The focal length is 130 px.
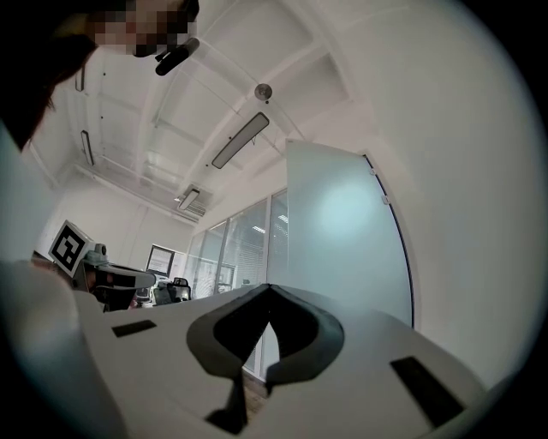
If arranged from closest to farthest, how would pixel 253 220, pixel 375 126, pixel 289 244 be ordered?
pixel 289 244 < pixel 375 126 < pixel 253 220

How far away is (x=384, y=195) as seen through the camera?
91.6 centimetres

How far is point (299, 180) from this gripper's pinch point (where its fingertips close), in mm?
824

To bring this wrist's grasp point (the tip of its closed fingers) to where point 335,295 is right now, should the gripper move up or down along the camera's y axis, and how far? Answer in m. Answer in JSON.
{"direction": "down", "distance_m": 0.318}

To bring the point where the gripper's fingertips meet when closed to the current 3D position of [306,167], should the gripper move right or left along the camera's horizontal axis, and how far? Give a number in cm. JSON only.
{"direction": "right", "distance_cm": 25.7}

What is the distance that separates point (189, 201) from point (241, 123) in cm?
215.9

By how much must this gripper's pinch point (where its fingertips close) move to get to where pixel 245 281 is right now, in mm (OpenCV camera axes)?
(-367, 789, 1519)

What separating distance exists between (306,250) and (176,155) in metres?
3.62

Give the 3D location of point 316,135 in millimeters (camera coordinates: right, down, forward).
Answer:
(679, -1305, 1771)

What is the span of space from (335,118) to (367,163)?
1.13 m

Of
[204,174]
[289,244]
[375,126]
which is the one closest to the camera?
[289,244]

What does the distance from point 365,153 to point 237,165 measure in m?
2.75

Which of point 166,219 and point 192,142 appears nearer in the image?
point 192,142

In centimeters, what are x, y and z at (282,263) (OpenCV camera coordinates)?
(10.7, 48.2, 135.6)

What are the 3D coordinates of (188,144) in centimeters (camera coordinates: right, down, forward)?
(-188.2, -166.8, 235.7)

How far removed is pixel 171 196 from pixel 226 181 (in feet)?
7.00

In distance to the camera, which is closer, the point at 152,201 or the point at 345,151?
the point at 345,151

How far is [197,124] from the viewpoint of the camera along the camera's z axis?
1994 mm

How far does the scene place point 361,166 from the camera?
3.533 feet

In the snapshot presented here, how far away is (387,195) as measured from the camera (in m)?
0.88

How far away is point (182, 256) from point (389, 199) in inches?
209.71

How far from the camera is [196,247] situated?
11.143 feet

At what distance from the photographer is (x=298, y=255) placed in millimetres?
610

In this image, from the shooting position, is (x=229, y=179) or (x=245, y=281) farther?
(x=229, y=179)

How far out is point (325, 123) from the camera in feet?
5.68

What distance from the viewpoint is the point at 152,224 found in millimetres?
3298

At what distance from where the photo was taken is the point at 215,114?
1873mm
